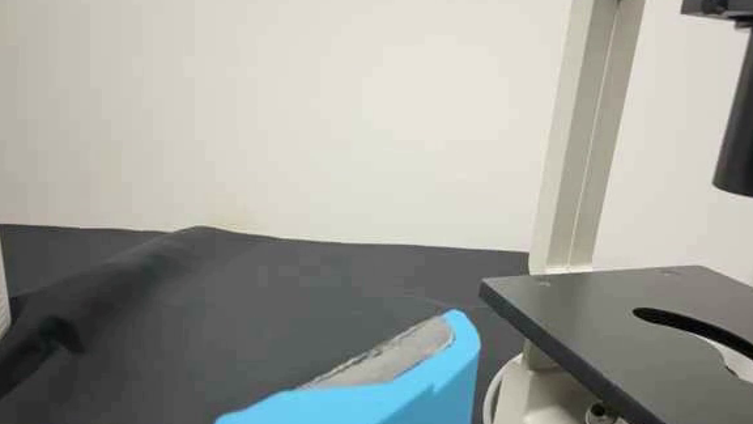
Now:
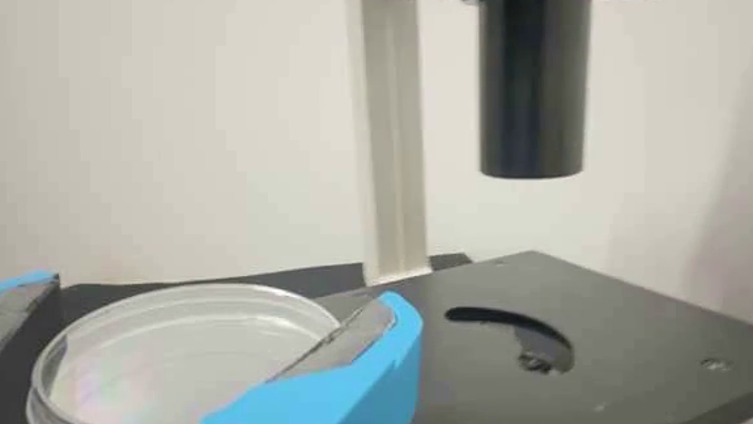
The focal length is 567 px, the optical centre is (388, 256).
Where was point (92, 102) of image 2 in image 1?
[239, 57]
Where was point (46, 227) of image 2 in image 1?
[175, 166]
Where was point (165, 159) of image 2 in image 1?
[296, 120]
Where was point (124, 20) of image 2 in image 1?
out of view
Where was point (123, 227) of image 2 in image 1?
[245, 178]
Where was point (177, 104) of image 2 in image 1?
[317, 69]
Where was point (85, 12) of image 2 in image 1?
out of view
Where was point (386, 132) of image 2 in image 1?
[585, 126]
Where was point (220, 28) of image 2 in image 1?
[373, 2]
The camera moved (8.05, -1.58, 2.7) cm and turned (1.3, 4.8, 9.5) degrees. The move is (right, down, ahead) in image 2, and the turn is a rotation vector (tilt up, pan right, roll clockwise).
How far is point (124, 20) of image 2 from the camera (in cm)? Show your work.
In image 1: out of view, so can't triangulate
Estimated depth ≈ 76.7 cm
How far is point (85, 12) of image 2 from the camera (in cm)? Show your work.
In image 1: out of view, so can't triangulate
Estimated depth ≈ 76.6 cm
